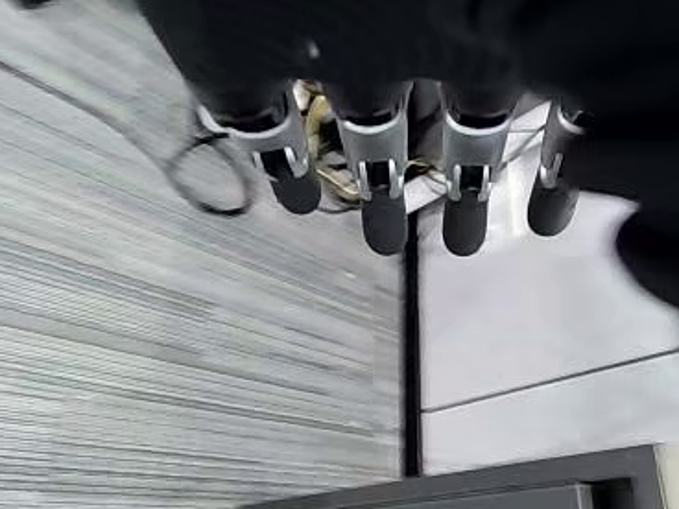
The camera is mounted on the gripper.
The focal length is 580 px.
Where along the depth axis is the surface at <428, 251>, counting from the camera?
1081 millimetres.
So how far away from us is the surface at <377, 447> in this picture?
941 millimetres.
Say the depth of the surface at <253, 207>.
944 millimetres.
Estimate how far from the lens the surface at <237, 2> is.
81 millimetres.
